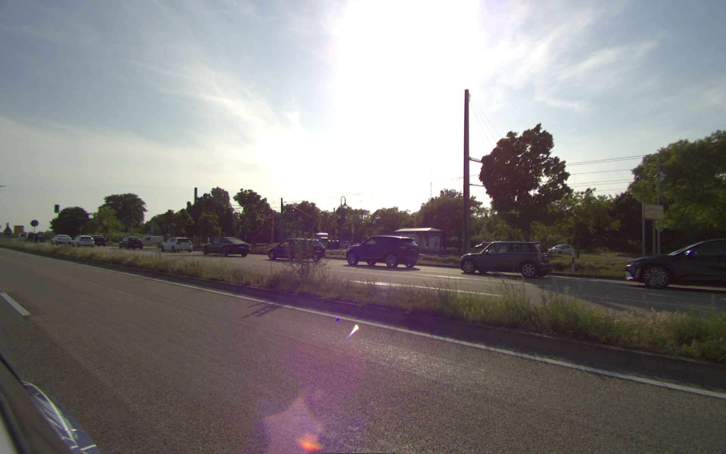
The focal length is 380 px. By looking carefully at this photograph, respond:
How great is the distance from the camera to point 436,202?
197ft

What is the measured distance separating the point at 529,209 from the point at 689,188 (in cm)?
1689

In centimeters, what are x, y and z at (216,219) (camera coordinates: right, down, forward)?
(-1773, -74, 4756)

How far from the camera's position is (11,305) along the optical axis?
8.03 m

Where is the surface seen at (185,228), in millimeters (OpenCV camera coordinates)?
(-28628, 428, 62990)

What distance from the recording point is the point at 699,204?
27908mm

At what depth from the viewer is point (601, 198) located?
3948 centimetres

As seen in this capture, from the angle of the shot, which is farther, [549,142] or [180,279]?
[549,142]

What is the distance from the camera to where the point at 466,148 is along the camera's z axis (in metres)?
25.9

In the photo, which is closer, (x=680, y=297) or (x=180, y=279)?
(x=680, y=297)

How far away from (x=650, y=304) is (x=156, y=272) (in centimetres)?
1380

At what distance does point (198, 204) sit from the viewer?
63714 millimetres

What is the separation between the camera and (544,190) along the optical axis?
63.7 ft

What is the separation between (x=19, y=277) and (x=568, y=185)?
22.7 metres

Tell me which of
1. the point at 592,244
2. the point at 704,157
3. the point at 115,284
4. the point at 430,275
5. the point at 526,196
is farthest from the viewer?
the point at 592,244

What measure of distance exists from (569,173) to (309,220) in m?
56.5

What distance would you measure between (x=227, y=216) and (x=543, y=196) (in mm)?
44552

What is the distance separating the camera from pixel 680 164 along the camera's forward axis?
88.1 feet

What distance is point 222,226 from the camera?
177 feet

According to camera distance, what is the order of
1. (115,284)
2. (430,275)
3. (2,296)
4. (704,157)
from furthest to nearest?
1. (704,157)
2. (430,275)
3. (115,284)
4. (2,296)

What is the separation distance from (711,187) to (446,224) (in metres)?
28.3

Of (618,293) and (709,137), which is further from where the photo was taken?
(709,137)

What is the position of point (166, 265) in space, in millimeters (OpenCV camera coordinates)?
(-6539, 1332, 12926)
